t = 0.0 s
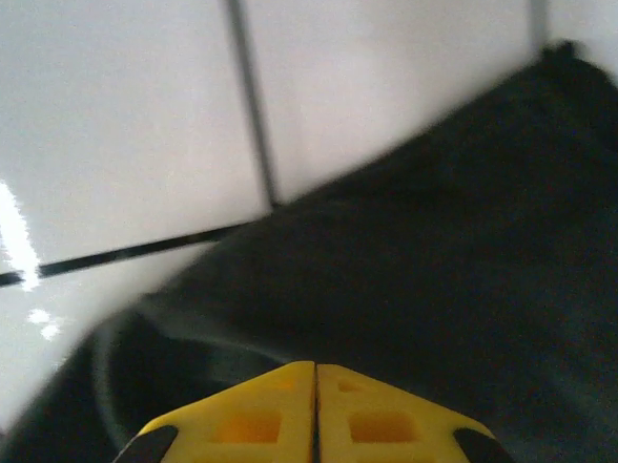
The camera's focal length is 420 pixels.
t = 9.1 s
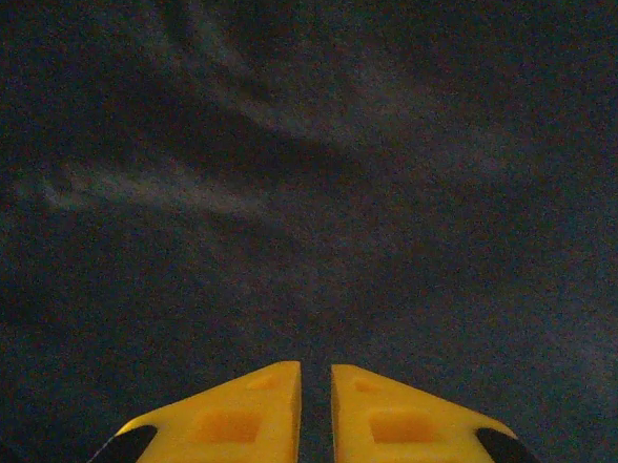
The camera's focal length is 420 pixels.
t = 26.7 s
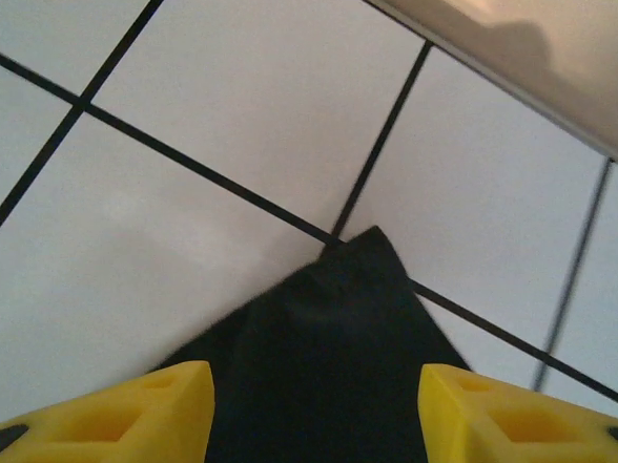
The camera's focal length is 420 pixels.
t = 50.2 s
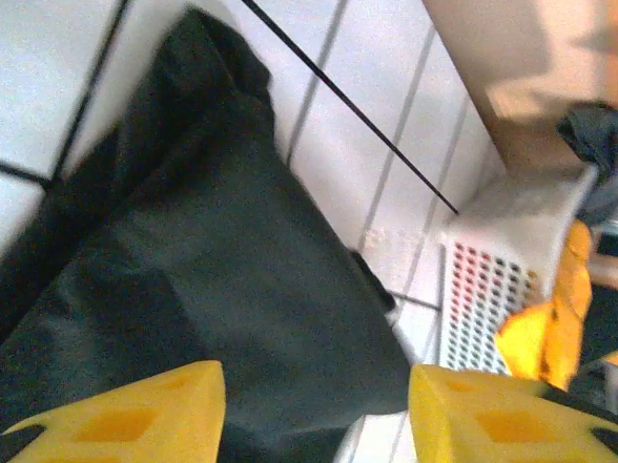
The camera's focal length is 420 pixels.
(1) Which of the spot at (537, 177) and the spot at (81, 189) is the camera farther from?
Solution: I think the spot at (537, 177).
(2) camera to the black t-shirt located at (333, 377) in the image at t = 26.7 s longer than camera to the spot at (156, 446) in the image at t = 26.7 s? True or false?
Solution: true
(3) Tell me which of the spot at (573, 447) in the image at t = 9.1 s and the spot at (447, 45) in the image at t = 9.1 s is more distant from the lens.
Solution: The farther one is the spot at (573, 447) in the image at t = 9.1 s.
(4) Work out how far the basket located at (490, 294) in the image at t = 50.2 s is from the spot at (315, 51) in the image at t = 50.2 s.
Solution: Around 27.2 centimeters, point to point.
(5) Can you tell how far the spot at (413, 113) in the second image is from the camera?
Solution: The spot at (413, 113) in the second image sits about 16.3 centimeters away.
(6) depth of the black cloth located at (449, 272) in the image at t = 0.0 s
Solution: Somewhere near 14.5 centimeters.
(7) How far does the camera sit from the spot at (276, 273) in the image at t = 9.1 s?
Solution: The depth is 16.2 centimeters.
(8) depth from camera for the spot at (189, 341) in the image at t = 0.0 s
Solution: I'd say 12.9 centimeters.
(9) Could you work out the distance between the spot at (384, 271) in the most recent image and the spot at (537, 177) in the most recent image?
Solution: Roughly 21.3 centimeters in a straight line.
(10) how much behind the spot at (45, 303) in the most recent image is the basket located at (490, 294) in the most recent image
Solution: Just about 23.8 centimeters.
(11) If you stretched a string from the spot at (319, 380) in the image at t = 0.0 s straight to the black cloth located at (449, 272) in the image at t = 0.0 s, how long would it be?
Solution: Around 8.2 centimeters.
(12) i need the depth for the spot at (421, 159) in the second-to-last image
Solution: The camera is 16.8 centimeters from the spot at (421, 159) in the second-to-last image.
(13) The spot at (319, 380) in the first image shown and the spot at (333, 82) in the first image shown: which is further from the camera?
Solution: The spot at (333, 82) in the first image shown.
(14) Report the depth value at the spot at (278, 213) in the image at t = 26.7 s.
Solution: I'd say 15.1 centimeters.
